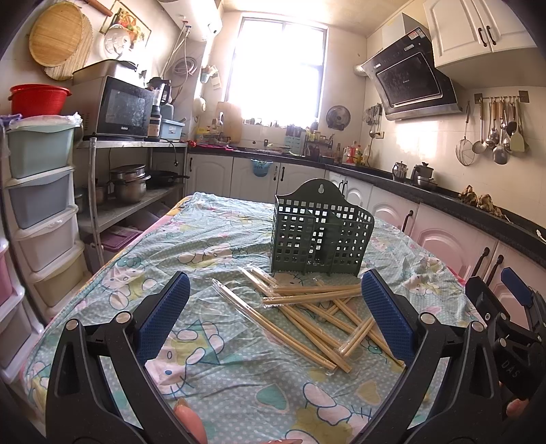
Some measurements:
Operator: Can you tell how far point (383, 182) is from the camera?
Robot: 36.4 inches
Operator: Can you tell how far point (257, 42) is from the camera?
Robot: 77.1 inches
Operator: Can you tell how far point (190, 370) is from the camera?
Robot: 6.0 inches
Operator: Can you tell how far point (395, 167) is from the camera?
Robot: 48.8 inches
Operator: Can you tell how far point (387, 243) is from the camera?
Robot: 22.0 inches
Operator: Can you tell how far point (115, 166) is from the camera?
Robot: 46.0 inches
